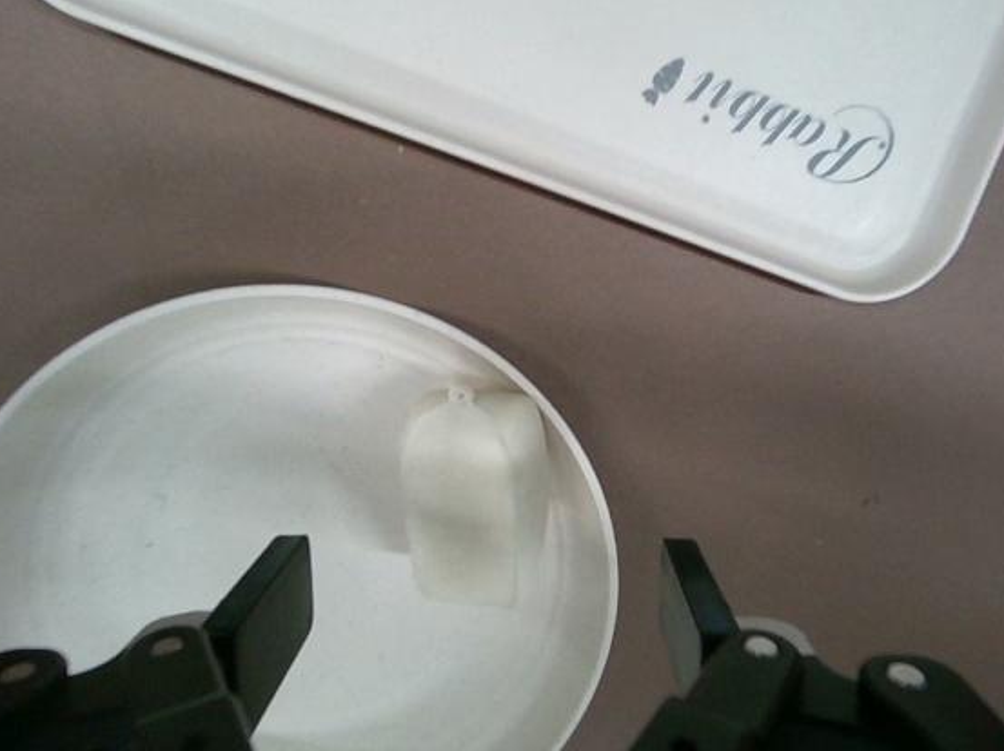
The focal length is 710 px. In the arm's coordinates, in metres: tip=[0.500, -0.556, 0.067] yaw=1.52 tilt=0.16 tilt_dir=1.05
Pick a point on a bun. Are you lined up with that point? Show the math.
Bun: at (474, 494)
Where the gripper would land: (474, 525)
Error right in the image ≈ -0.001 m
Error up in the image ≈ 0.010 m
Image right, in the arm's axes = (cos(yaw), sin(yaw)) = (cos(1.52), sin(1.52)) = (0.051, 0.999)
Image up, in the arm's axes = (-sin(yaw), cos(yaw)) = (-0.999, 0.051)
Move = error right * image right + error up * image up = -0.001 * (0.051, 0.999) + 0.010 * (-0.999, 0.051) = (-0.010, 0.000) m
New position = tip + move = (0.500, -0.556) + (-0.010, 0.000) = (0.490, -0.556) m
Length of the move = sqrt((-0.010)^2 + 0.000^2) = 0.010 m
Lined up (within 0.02 m)? 0.010 < 0.02, so yes
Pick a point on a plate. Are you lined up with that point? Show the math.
Plate: at (160, 479)
Where the gripper would land: (474, 525)
Error right in the image ≈ -0.095 m
Error up in the image ≈ 0.007 m
Image right, in the arm's axes = (cos(yaw), sin(yaw)) = (cos(1.52), sin(1.52)) = (0.051, 0.999)
Image up, in the arm's axes = (-sin(yaw), cos(yaw)) = (-0.999, 0.051)
Move = error right * image right + error up * image up = -0.095 * (0.051, 0.999) + 0.007 * (-0.999, 0.051) = (-0.012, -0.095) m
New position = tip + move = (0.500, -0.556) + (-0.012, -0.095) = (0.488, -0.651) m
Length of the move = sqrt((-0.012)^2 + (-0.095)^2) = 0.096 m
Lined up (within 0.02 m)? 0.096 >= 0.02, so no
